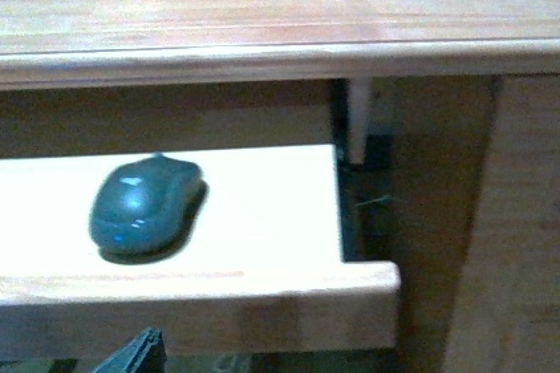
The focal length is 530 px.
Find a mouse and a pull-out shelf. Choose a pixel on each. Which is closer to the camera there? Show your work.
Mouse: pixel (147, 205), depth ≈ 29.7 cm
Pull-out shelf: pixel (254, 291), depth ≈ 25.5 cm
Depths: 25.5 < 29.7
Closer: pull-out shelf
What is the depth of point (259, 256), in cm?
30.2
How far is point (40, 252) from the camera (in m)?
0.309
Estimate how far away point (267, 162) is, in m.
0.384
